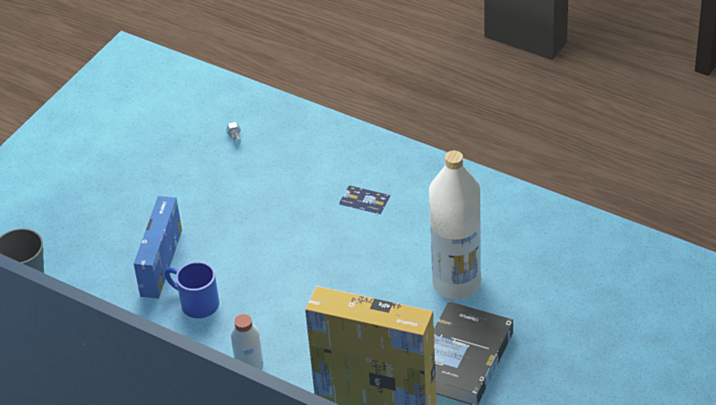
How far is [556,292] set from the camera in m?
3.338

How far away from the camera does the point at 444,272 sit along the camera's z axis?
3.297 m

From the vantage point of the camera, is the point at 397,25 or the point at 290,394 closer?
the point at 290,394

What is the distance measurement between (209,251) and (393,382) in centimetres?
58.4

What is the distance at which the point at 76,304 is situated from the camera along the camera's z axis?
270.6 cm

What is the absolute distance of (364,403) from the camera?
3.082 m

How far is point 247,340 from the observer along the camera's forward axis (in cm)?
317.7

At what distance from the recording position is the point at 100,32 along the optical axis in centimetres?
492.2

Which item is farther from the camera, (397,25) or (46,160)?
(397,25)

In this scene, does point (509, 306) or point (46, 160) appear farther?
point (46, 160)

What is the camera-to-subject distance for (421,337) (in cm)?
291.2

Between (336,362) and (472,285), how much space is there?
15.66 inches

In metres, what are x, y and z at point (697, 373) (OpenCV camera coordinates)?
(0.581, 0.292, 3.190)

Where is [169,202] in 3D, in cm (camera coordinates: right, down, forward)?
(-34.7, -0.1, 342.7)

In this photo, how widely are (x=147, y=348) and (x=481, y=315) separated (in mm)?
782

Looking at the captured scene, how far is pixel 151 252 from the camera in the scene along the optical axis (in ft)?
10.950

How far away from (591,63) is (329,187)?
1378 mm
